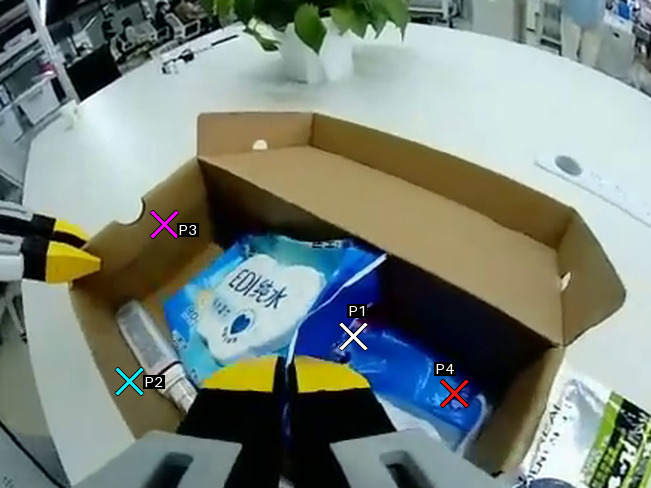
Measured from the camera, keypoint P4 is 0.152 m away.
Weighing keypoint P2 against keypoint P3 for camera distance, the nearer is keypoint P2.
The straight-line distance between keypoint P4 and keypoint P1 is 0.070 m.
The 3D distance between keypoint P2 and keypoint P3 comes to 0.140 m.
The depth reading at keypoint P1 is 0.181 m.
